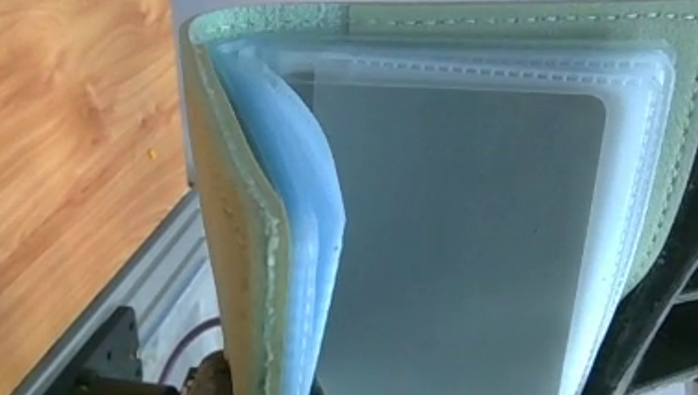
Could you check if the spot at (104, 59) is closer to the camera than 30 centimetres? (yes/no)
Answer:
No
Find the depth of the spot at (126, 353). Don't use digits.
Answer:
Fifty-five centimetres
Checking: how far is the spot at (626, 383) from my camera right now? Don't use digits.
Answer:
Seventeen centimetres
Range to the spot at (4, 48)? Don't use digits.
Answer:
Forty centimetres
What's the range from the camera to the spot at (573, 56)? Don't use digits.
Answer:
Thirteen centimetres
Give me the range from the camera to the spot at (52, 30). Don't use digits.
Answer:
Forty-five centimetres
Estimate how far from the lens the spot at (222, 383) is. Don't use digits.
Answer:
Twelve centimetres
